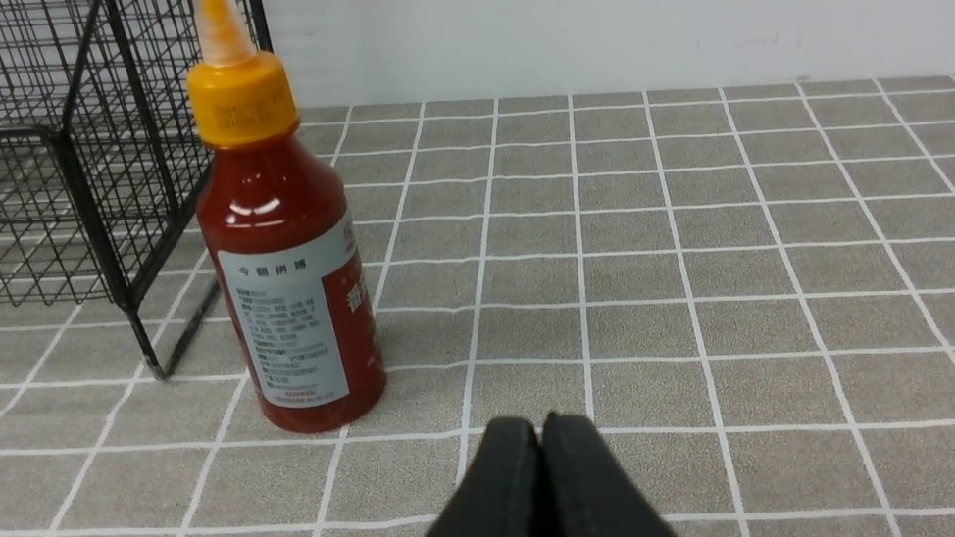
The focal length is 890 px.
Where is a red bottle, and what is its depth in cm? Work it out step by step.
Position in the image: (280, 227)
Edge pixels: (197, 218), (342, 182)
Apparent span = sqrt((342 - 197)^2 + (218 - 182)^2) = 149 px
Real span ≈ 5.1 cm
Distance from the camera = focal length * real span / apparent span = 890 * 5.1 / 149 = 30.5 cm
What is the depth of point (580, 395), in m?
0.361
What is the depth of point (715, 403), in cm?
35.2
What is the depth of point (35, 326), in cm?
42.6
